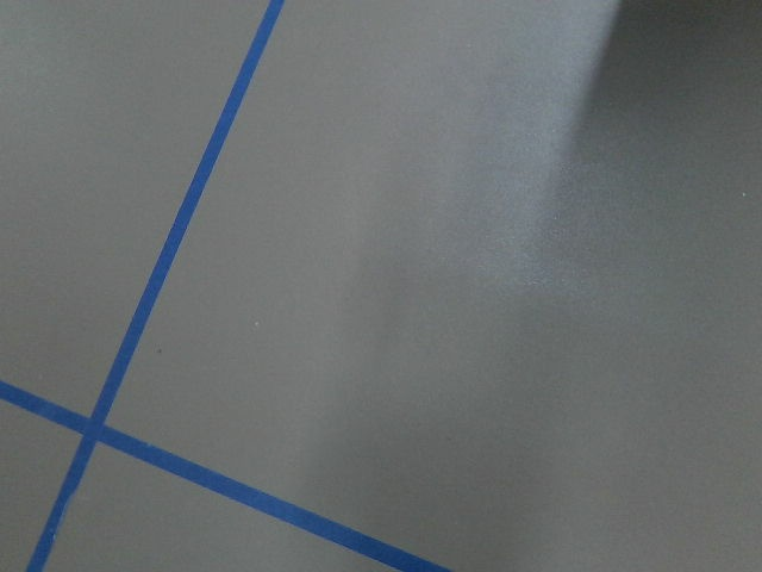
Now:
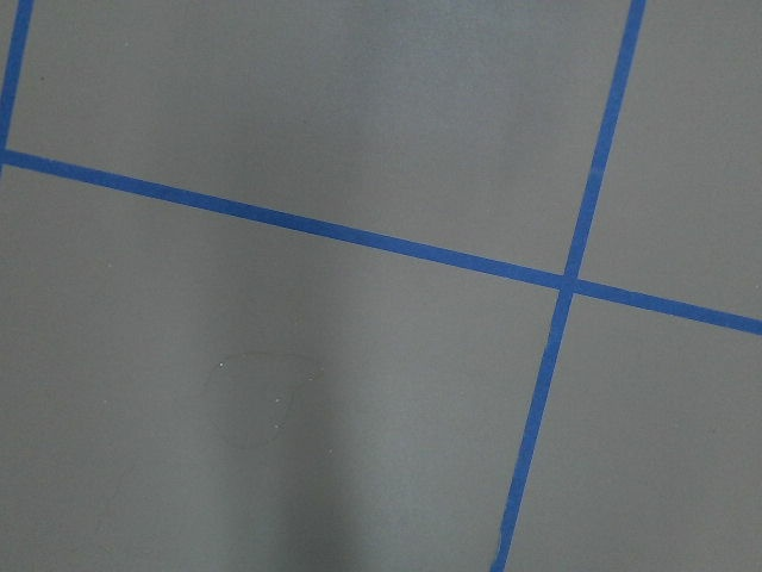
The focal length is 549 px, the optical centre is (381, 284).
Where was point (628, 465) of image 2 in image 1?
out of view
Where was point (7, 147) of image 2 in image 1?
[106, 421]
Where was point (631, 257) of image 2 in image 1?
out of view
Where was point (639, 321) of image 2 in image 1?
out of view
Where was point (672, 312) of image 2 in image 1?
out of view
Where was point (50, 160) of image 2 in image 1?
[147, 443]
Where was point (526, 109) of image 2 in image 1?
[742, 456]
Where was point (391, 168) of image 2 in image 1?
[553, 512]
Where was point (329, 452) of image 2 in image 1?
out of view
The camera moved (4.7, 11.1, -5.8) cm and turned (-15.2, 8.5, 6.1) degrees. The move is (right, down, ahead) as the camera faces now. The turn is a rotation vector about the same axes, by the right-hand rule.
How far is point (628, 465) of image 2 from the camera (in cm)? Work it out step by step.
Match in image 1: out of view, so can't triangulate
Depth: about 39.6 cm
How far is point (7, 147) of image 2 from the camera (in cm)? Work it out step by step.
Match in image 1: (106, 421)
Lens distortion: small
Corrected for the turn = (106, 421) rotated by (15.2, -8.5, -6.1) degrees = (18, 312)
Disparity in y = 312 - 147 = 165 px
Pixels from centre = 312 - 284 = 28 px
Depth = (focal length * move down - pixels from centre * move ahead) / disparity = (549 * 11.1 - 28 * (-5.8)) / 165 = (6093.9 - (-162.4)) / 165 = 6256.3 / 165 = 37.9 cm
